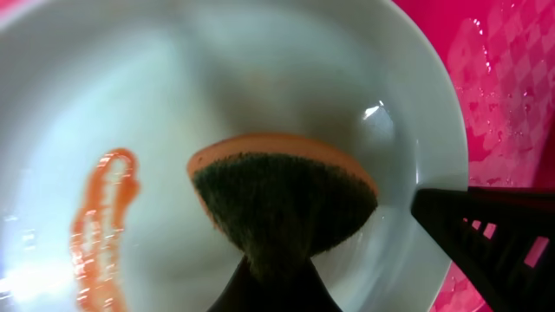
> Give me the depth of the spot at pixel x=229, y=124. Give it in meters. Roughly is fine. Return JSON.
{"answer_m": 0.09}
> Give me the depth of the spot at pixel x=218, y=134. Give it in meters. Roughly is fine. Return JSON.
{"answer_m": 0.09}
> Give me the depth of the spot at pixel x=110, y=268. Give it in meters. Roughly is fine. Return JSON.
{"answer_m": 0.09}
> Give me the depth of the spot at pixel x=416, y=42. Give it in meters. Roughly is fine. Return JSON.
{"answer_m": 0.11}
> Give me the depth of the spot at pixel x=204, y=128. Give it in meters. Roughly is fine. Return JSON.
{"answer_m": 0.09}
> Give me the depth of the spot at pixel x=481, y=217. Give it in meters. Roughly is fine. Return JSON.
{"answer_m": 0.11}
